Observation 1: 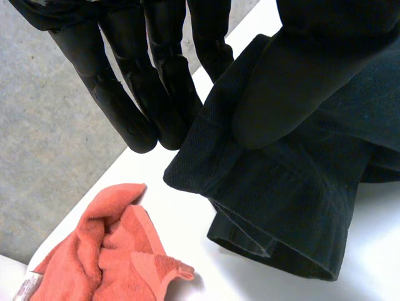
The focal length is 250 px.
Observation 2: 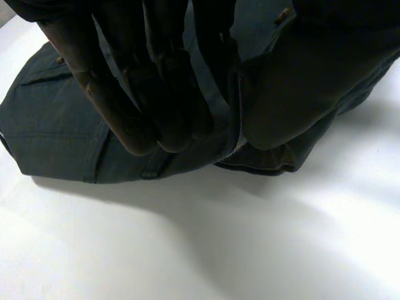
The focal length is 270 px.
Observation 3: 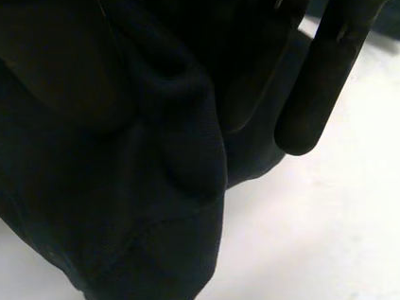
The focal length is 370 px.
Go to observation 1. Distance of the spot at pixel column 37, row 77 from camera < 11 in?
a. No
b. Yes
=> a. No
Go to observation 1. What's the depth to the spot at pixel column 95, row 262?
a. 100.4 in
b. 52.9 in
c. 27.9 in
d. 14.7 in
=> d. 14.7 in
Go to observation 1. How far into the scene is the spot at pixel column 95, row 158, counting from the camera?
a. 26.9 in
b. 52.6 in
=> a. 26.9 in
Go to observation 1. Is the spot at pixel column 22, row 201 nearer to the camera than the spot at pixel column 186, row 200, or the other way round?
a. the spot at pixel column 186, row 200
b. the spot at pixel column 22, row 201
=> a. the spot at pixel column 186, row 200
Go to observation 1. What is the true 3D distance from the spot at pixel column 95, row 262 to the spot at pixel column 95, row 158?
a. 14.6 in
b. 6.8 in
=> a. 14.6 in
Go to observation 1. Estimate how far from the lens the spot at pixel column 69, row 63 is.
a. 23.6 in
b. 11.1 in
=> a. 23.6 in
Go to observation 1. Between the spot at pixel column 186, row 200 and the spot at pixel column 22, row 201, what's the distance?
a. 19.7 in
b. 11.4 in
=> a. 19.7 in
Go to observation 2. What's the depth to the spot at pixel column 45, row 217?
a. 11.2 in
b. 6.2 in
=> a. 11.2 in
